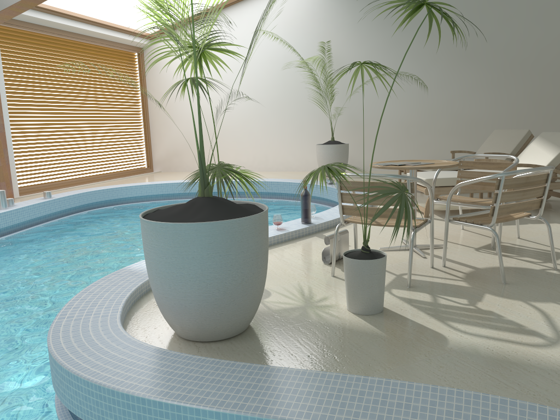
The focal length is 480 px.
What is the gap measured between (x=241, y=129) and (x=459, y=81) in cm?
480

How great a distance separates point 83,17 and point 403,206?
356 inches

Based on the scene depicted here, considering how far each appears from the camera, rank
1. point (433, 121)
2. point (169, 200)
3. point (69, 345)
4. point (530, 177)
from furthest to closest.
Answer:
point (433, 121)
point (169, 200)
point (530, 177)
point (69, 345)

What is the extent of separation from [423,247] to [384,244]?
0.35 metres

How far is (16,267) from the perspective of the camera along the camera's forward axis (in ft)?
16.2

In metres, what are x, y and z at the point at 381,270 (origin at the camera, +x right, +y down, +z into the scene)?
(0.57, 0.34, 2.69)

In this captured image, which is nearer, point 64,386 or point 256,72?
point 64,386

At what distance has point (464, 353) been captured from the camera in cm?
224

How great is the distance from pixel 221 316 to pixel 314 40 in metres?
9.08

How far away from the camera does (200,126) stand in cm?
241

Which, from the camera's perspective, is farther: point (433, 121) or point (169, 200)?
point (433, 121)

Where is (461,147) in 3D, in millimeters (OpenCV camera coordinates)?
(3668, -1252, 9783)

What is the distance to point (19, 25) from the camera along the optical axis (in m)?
8.40

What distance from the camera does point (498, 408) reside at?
65.9 inches

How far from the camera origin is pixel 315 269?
359 cm

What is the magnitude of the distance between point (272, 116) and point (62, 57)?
446 cm

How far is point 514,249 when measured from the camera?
3936 mm

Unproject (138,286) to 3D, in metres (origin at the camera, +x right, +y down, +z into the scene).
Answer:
(-0.91, 0.49, 3.12)

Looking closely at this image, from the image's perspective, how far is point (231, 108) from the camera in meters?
11.3

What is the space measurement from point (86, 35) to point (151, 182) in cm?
350

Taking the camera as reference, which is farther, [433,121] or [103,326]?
[433,121]

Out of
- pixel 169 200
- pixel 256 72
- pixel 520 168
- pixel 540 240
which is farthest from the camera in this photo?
pixel 256 72

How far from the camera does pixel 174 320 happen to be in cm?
240
